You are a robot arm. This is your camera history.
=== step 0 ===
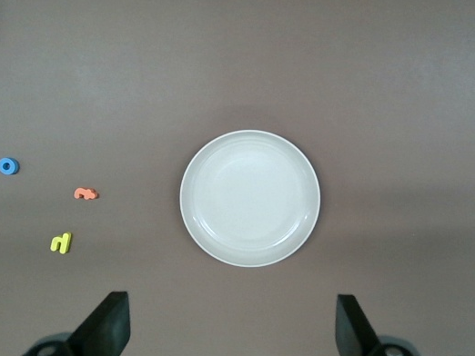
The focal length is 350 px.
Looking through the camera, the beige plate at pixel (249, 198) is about 519 millimeters away.
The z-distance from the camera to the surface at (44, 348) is 110 millimeters.
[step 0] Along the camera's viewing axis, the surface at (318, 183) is 486 millimeters out.
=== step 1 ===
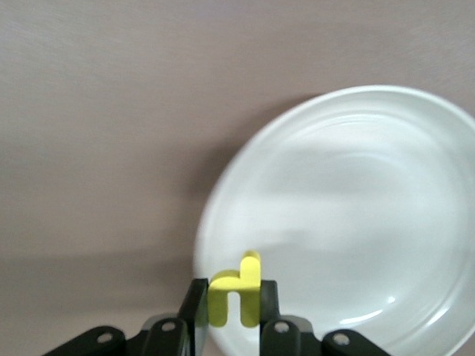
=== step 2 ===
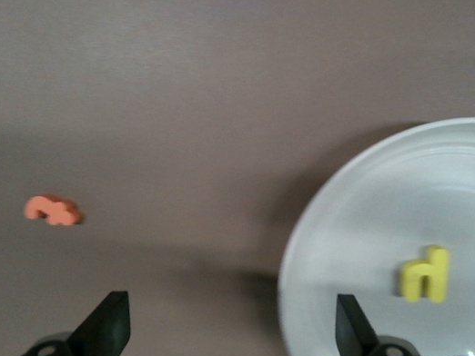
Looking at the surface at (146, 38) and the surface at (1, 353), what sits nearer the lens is the surface at (146, 38).
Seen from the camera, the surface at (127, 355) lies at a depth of 246 millimeters.
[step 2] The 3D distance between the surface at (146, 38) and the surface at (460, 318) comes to 255 millimeters.
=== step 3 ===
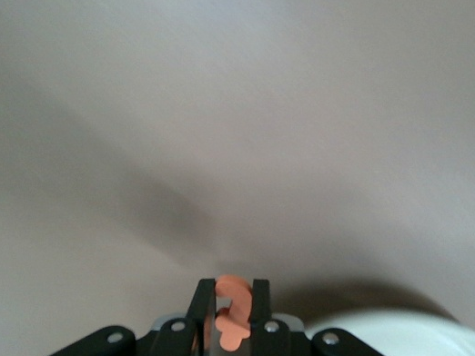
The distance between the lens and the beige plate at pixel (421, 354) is 207 millimeters.
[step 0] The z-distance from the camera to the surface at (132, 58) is 506 millimeters.
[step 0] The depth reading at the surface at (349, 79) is 485 millimeters.
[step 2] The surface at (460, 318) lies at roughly 208 millimeters from the camera.
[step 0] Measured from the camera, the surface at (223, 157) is 510 millimeters away.
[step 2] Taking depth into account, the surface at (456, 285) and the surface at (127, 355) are 220 millimeters apart.
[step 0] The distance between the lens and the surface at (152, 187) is 533 millimeters.
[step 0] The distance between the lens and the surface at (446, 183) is 495 millimeters.
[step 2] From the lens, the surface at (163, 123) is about 216 millimeters away.
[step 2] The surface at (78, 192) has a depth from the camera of 230 millimeters.
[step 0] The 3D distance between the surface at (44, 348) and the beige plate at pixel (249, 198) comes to 417 millimeters.
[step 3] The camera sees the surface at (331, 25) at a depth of 183 millimeters.
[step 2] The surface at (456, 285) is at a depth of 205 millimeters.
